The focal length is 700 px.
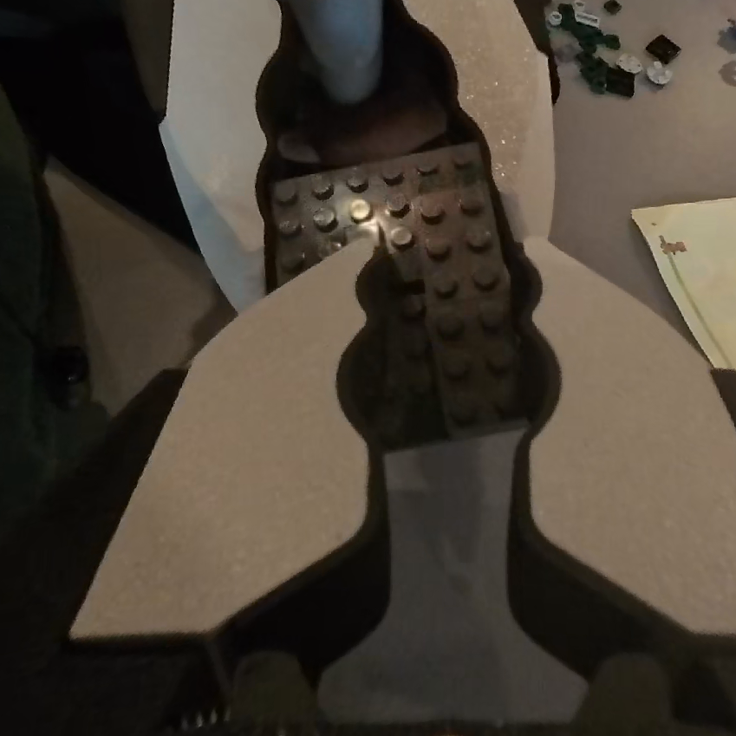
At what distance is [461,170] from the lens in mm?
149

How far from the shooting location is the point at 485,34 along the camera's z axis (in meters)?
0.16

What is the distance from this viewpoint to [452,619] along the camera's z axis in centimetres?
25.9

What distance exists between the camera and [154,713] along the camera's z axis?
63 millimetres

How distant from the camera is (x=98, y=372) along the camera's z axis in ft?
0.93

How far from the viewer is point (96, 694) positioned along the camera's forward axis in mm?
65

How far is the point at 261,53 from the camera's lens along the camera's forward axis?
163 mm

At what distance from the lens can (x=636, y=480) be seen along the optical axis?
7.6 centimetres
